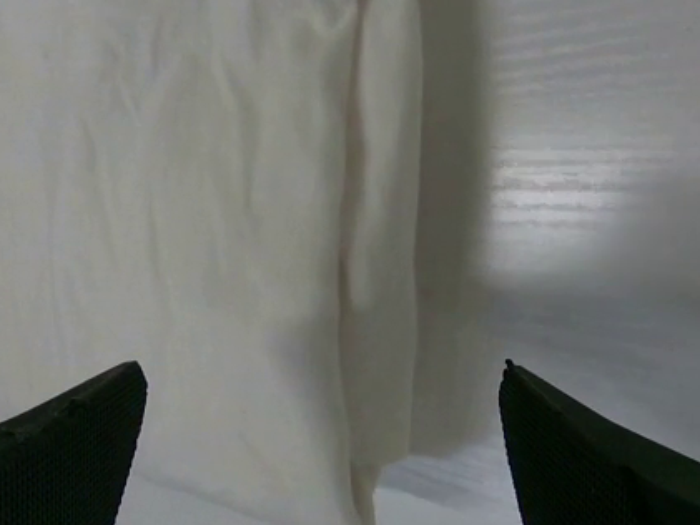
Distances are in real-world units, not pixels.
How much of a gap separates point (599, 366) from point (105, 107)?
6.99 inches

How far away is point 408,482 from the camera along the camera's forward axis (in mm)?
219

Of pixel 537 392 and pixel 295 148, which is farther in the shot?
pixel 295 148

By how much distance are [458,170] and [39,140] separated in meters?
0.161

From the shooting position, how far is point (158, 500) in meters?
0.303

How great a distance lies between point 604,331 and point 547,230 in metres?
0.031

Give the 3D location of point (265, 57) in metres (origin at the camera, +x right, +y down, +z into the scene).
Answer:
(-0.024, -0.058, 0.188)

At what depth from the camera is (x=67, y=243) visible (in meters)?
0.242

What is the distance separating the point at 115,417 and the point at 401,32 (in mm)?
118

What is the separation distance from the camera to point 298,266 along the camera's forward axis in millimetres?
177

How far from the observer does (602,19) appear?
0.544 ft

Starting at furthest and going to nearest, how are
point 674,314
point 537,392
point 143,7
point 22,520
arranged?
point 143,7
point 674,314
point 537,392
point 22,520

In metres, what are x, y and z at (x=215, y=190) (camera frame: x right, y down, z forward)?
(-0.040, -0.021, 0.196)

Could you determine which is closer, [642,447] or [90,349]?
[642,447]

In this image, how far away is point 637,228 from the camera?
167mm

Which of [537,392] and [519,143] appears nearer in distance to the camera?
[537,392]

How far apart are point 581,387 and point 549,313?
0.89 inches

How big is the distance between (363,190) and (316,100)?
0.089 feet

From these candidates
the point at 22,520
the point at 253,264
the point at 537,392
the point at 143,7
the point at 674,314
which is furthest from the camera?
the point at 143,7

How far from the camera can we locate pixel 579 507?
0.098 metres

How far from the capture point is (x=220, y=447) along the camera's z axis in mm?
208

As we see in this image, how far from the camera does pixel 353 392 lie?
0.588ft

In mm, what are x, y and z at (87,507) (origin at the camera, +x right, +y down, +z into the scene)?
(-48, 44, 115)
